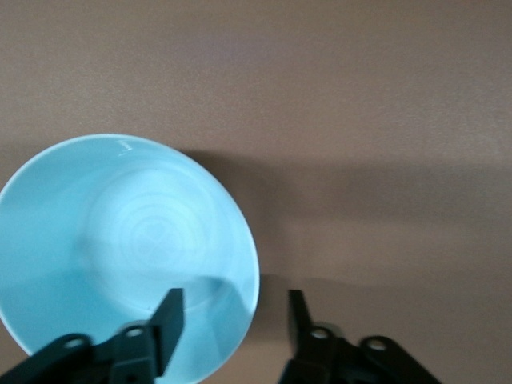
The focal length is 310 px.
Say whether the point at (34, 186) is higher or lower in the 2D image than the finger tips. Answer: Higher
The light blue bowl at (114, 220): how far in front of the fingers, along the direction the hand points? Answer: Approx. 0.4 inches
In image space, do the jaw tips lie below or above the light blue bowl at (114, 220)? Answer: Below
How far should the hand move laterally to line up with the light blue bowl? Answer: 2.7 inches to the left
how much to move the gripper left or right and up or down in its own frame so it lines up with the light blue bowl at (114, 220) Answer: 2.7 inches to the left, then 1.7 inches up
